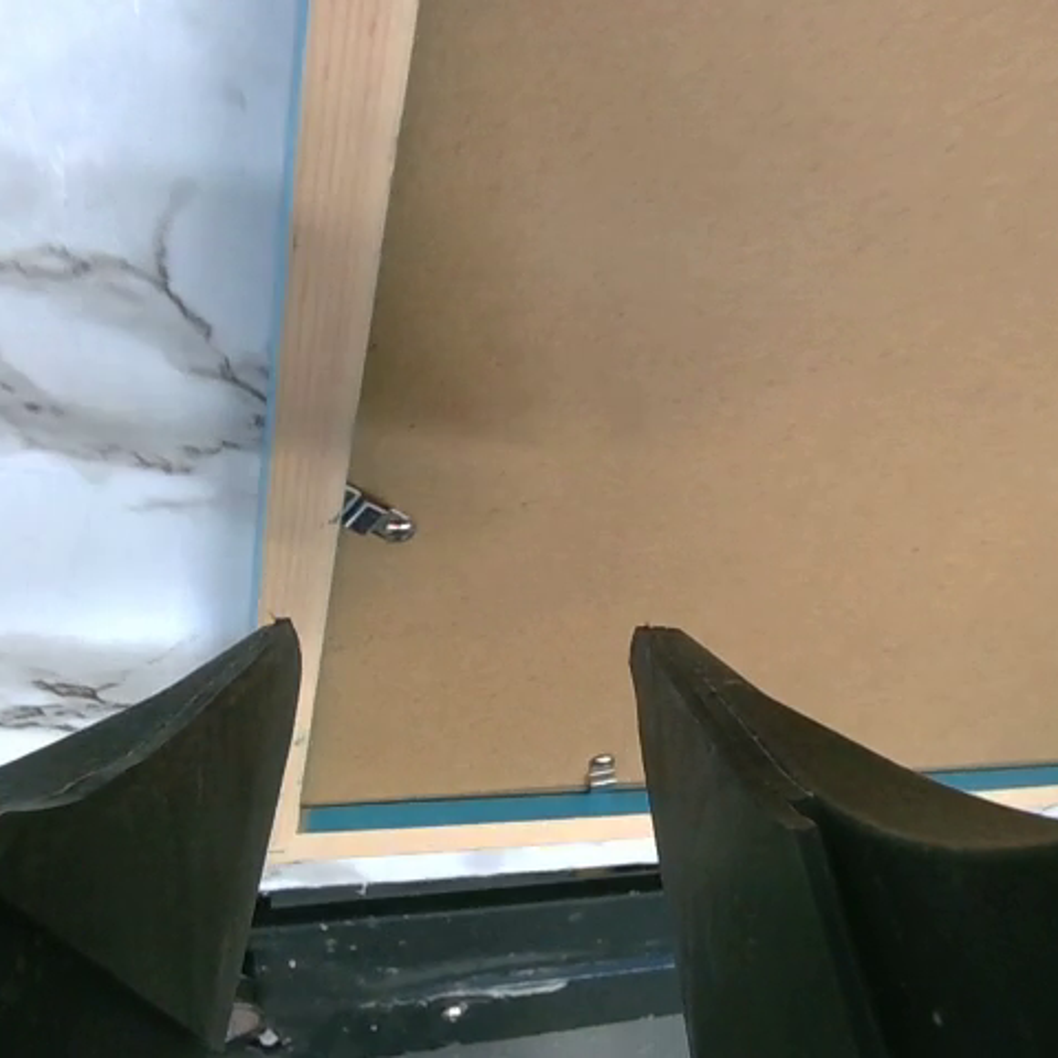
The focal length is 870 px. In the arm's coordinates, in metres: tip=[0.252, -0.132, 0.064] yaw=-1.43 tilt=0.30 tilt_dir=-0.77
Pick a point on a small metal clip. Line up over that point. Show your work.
Small metal clip: at (364, 516)
Going straight down, the gripper lands at: (428, 490)
Error right in the image ≈ -0.014 m
Error up in the image ≈ -0.004 m
Image right, in the arm's axes = (cos(yaw), sin(yaw)) = (cos(-1.43), sin(-1.43)) = (0.140, -0.990)
Image up, in the arm's axes = (-sin(yaw), cos(yaw)) = (0.990, 0.140)
Move = error right · image right + error up · image up = -0.014 · (0.140, -0.990) + (-0.004) · (0.990, 0.140) = (-0.006, 0.013) m
Target = tip + move = (0.252, -0.132) + (-0.006, 0.013) = (0.246, -0.119) m
Distance to move = √((-0.006)² + 0.013²) = 0.014 m
Lined up already (within 0.02 m)? 0.014 < 0.02, so yes
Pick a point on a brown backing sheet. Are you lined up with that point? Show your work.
Brown backing sheet: at (792, 329)
Going straight down, the gripper lands at: (428, 490)
Error right in the image ≈ 0.080 m
Error up in the image ≈ 0.028 m
Image right, in the arm's axes = (cos(yaw), sin(yaw)) = (cos(-1.43), sin(-1.43)) = (0.140, -0.990)
Image up, in the arm's axes = (-sin(yaw), cos(yaw)) = (0.990, 0.140)
Move = error right · image right + error up · image up = 0.080 · (0.140, -0.990) + 0.028 · (0.990, 0.140) = (0.039, -0.075) m
Target = tip + move = (0.252, -0.132) + (0.039, -0.075) = (0.291, -0.207) m
Distance to move = √(0.039² + (-0.075)²) = 0.085 m
Lined up (within 0.02 m)? 0.085 ≥ 0.02, so no
